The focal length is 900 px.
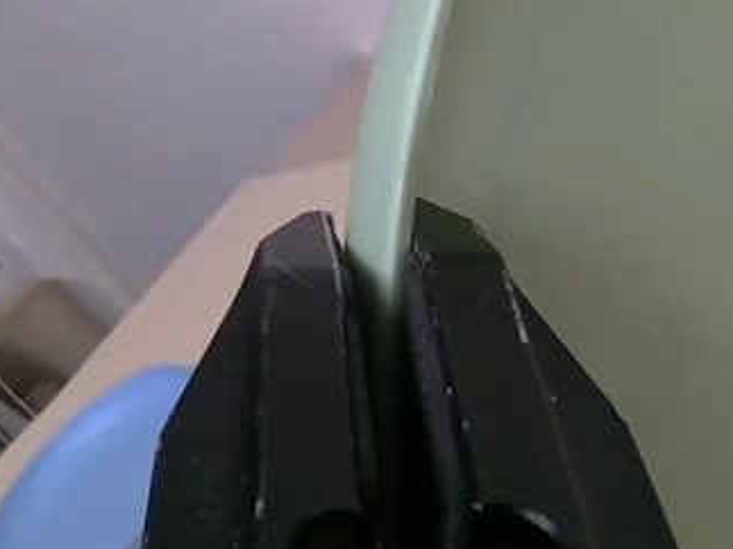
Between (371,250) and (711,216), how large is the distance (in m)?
0.091

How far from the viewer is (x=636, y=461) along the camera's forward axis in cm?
6.8

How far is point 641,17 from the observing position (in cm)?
13.6

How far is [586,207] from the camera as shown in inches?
5.03

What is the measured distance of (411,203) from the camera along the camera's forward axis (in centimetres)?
7.9

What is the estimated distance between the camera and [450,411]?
0.068 metres

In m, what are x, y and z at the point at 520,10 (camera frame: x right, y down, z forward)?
(0.020, -0.035, 0.117)

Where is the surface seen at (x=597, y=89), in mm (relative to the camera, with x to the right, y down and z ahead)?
(33, -27, 130)

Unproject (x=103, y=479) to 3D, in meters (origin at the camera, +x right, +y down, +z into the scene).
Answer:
(-0.173, 0.135, 0.588)

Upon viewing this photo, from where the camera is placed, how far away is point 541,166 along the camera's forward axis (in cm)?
12.1

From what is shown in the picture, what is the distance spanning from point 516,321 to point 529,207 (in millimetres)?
49

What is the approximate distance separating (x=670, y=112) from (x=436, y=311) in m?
0.086

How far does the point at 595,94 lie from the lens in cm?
12.9

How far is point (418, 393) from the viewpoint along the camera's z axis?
7.2 cm

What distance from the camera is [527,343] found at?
0.072m
